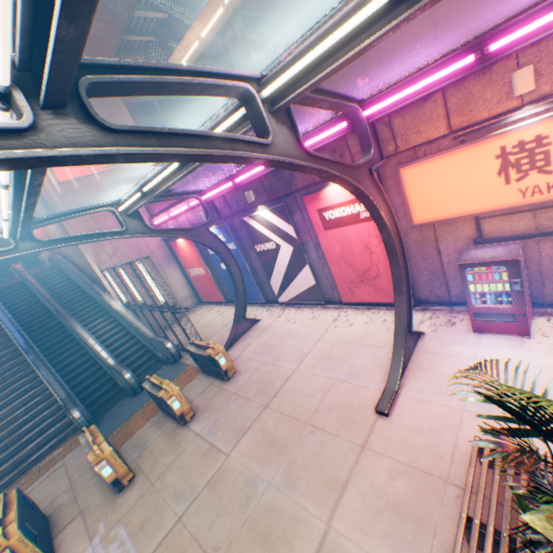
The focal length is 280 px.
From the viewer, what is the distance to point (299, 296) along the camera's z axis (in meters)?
12.2

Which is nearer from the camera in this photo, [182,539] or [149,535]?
[182,539]

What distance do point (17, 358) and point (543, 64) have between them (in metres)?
19.9

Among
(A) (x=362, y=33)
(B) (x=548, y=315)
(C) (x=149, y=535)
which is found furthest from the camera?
(B) (x=548, y=315)

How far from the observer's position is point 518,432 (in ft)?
8.85

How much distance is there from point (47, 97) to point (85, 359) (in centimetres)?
1447

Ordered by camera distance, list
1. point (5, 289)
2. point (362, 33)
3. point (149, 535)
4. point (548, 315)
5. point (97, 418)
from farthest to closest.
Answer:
point (5, 289) > point (97, 418) > point (548, 315) > point (149, 535) > point (362, 33)

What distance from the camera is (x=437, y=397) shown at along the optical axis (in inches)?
237

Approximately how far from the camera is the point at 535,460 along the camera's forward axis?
236 centimetres

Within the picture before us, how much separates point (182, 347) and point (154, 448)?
5.23m

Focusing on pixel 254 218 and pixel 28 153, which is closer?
pixel 28 153

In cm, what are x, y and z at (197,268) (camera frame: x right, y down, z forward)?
(-474, -49, 1659)

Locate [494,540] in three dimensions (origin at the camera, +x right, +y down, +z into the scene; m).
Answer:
(2.76, 3.34, 3.50)

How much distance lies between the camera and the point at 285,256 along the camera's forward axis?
11.4m

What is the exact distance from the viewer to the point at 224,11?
14.1m

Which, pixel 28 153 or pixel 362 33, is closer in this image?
pixel 28 153

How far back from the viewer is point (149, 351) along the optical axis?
14.1 m

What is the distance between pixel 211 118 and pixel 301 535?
2548 cm

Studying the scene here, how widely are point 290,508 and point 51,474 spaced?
8.83 m

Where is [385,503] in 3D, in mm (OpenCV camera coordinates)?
(1856, 3852, 4695)

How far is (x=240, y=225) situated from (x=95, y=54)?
10726mm

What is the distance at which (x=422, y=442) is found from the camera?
5.31m

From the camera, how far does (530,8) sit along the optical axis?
15.6ft
